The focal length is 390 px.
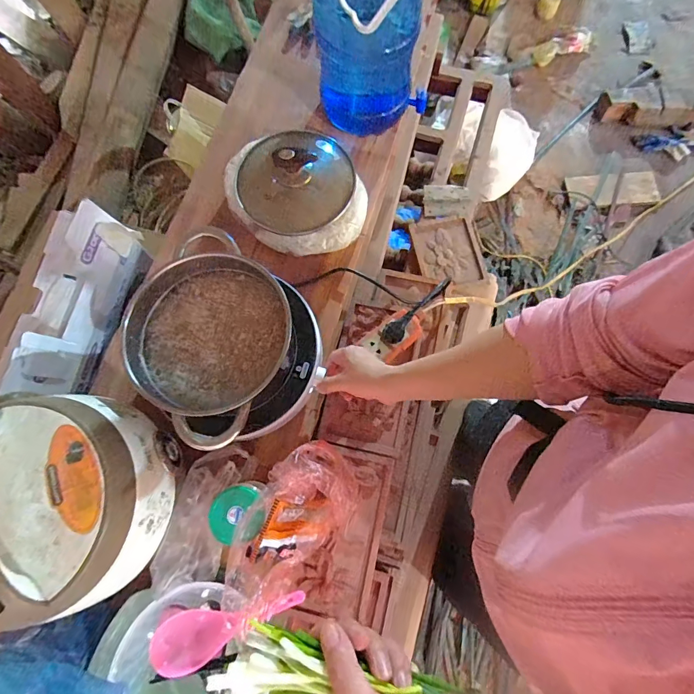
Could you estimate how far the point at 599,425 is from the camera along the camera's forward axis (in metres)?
0.328

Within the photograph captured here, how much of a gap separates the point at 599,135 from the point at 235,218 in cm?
157.4

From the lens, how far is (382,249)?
0.742m

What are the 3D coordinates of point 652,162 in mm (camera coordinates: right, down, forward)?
(1175, -711, 1513)

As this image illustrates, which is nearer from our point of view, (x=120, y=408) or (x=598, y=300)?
(x=598, y=300)

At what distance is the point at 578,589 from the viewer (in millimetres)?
219

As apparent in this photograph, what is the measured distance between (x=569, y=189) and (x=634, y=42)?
2.512ft

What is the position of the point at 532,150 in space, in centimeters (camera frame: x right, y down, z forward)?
(71.8, -76.2, 152.4)

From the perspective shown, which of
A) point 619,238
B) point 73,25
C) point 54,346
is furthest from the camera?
point 73,25

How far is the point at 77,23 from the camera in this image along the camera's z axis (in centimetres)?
167.8

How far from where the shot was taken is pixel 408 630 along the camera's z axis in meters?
1.169

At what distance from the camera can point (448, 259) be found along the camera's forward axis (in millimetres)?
832

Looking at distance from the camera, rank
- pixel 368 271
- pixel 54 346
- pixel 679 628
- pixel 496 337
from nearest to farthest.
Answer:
pixel 679 628 → pixel 496 337 → pixel 54 346 → pixel 368 271

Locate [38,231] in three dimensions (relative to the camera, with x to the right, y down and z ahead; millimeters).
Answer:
(-1111, -417, 1416)

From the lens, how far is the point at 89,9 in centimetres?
169.2

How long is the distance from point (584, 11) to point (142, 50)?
1.887m

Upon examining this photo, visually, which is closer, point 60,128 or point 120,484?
point 120,484

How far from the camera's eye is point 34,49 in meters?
1.656

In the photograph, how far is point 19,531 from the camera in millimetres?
388

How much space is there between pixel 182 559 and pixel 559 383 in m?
0.487

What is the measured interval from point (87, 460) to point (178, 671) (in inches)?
11.62

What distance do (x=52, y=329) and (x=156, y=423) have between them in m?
0.251
